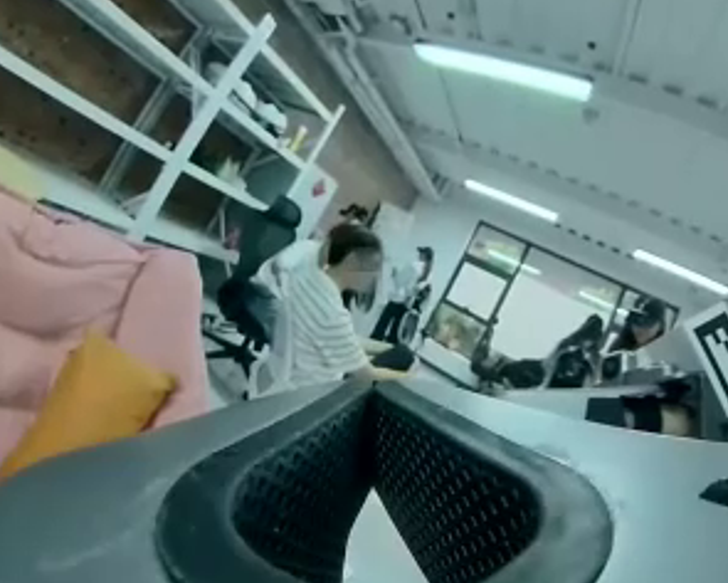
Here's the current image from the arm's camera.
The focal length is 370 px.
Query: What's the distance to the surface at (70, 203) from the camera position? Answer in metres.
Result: 1.45 m
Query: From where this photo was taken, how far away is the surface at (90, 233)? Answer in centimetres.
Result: 65 cm
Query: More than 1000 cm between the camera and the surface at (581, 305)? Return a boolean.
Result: false
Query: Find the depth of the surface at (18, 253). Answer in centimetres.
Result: 52 cm
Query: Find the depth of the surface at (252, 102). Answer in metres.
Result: 2.05 m
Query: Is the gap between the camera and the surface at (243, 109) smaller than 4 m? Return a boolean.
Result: true
